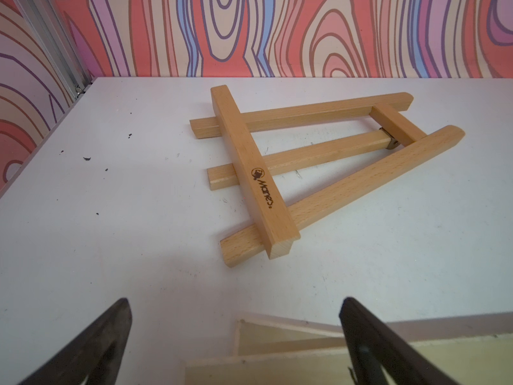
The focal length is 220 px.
Compared with the fingertips, the small wooden easel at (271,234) sits off to the side by 2.4 cm to the right.
In the pointing direction, the distance still to close between the jaws and the small wooden easel is 5.2 cm.
